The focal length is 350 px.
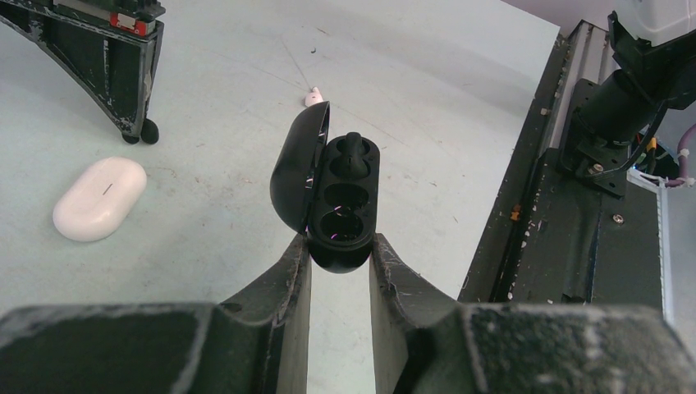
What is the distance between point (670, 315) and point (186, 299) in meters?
0.37

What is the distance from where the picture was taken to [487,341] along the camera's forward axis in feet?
0.12

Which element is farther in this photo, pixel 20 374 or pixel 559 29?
pixel 559 29

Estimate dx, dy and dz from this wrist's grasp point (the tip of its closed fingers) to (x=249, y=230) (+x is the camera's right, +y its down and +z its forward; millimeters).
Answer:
(-73, 7, 114)

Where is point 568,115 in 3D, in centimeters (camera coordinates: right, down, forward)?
(26.0, -9.8, 41.8)

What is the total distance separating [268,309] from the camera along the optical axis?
7.6 cm

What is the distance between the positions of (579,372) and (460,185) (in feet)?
1.02

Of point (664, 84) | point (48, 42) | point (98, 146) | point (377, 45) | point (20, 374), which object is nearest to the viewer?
point (20, 374)

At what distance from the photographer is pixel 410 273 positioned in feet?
0.33

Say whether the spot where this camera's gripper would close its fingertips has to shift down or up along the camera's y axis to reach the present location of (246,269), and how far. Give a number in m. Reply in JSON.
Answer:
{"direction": "down", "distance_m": 0.032}

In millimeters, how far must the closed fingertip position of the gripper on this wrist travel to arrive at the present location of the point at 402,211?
158

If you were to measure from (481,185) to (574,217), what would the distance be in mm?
91

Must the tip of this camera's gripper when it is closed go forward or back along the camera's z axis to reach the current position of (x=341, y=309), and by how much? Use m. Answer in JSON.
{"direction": "forward", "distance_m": 0.092}

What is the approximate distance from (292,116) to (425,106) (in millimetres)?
149

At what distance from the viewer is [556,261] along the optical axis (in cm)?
29.6

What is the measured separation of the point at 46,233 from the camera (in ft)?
0.77

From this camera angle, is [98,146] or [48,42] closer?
[48,42]

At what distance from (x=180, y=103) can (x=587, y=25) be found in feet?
2.14

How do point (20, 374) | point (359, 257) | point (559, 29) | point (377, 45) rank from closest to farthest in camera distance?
point (20, 374) → point (359, 257) → point (377, 45) → point (559, 29)

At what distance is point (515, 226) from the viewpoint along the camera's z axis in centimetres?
32.8

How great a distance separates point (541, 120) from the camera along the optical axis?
17.14 inches

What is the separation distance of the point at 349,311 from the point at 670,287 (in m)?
0.28

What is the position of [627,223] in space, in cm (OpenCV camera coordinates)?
(26.4, 2.5, 33.3)

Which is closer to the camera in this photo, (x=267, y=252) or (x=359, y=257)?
(x=359, y=257)

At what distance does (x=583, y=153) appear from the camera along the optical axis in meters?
0.37

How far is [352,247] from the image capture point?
117 millimetres

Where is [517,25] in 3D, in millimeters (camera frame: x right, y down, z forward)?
(264, -273, 554)
